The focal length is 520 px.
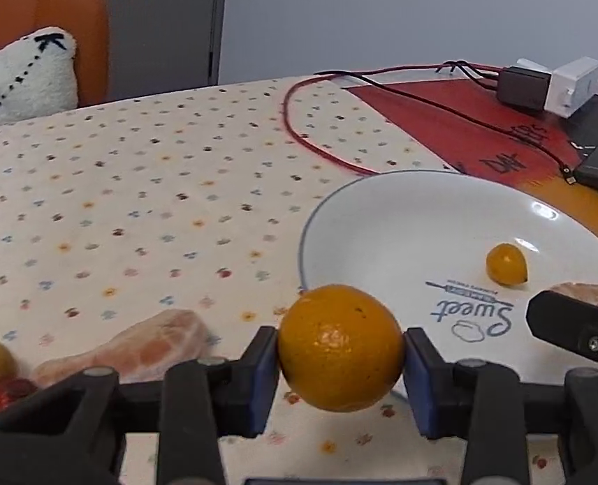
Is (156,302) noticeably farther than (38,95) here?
No

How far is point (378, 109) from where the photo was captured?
1.684 ft

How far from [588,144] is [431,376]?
54.4 centimetres

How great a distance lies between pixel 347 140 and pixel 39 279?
0.283 metres

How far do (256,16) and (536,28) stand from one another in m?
1.067

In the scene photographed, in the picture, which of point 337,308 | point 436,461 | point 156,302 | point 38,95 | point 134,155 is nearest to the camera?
point 337,308

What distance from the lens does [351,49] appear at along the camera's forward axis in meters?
1.252

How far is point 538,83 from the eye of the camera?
0.537m

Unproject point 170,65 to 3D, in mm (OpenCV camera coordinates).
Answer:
(-499, -665, 1864)

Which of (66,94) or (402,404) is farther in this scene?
(66,94)

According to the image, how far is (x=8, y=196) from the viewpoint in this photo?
1.082 ft

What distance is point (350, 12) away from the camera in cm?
121.9

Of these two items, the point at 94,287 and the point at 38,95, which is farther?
the point at 38,95

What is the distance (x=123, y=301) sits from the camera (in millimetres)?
270

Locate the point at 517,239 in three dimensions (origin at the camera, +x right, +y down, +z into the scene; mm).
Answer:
(146, -1, 327)

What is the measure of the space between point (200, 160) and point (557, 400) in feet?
1.122

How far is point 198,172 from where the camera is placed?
14.94 inches

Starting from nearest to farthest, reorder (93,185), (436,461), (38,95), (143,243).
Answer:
1. (436,461)
2. (143,243)
3. (93,185)
4. (38,95)

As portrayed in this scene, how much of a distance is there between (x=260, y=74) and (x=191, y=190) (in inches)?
56.51

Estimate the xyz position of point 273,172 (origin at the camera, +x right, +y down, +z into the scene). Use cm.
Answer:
(-2.0, -5.3, 39.2)

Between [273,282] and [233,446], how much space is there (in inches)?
4.13

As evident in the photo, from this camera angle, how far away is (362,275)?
294mm

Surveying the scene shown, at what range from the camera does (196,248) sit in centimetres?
31.2
